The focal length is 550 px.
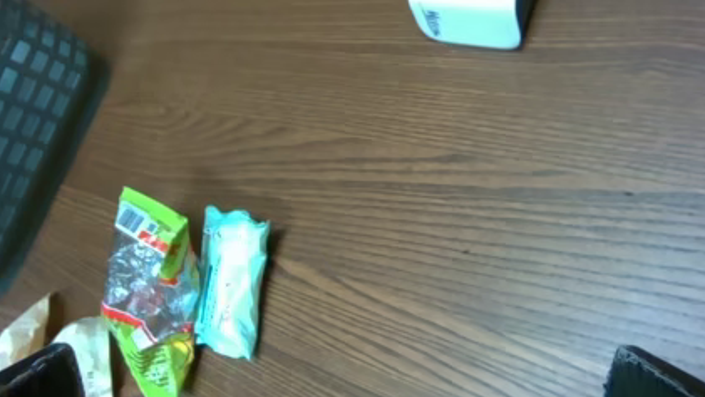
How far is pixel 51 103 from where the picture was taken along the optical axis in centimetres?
62.7

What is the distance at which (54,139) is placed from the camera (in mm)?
647

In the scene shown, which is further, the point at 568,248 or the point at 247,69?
the point at 247,69

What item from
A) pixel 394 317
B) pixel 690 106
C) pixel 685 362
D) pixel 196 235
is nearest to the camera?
pixel 685 362

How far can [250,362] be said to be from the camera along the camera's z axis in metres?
0.472

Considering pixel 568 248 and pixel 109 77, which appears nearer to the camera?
pixel 568 248

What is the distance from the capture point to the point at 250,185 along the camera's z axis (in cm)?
52.7

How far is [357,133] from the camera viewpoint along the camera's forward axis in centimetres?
48.4

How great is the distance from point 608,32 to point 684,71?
60 mm

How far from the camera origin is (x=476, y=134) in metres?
0.428

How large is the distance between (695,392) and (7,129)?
0.683m

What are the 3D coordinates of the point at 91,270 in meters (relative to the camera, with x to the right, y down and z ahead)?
(-0.294, 0.081, 0.606)

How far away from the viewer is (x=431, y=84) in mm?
461

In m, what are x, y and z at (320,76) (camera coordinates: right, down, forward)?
(-0.031, -0.119, 0.522)

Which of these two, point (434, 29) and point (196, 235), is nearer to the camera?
point (434, 29)

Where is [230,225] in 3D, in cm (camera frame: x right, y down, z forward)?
(-10.8, 2.3, 47.7)

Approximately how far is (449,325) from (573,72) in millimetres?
208

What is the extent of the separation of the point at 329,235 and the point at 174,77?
1.001ft

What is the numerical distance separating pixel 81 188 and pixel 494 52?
0.510 m

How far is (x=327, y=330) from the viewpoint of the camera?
44.4cm

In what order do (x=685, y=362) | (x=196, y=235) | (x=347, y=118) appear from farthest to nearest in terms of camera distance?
(x=196, y=235) > (x=347, y=118) > (x=685, y=362)

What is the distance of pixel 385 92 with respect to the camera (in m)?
0.480

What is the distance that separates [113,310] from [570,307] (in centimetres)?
37.8
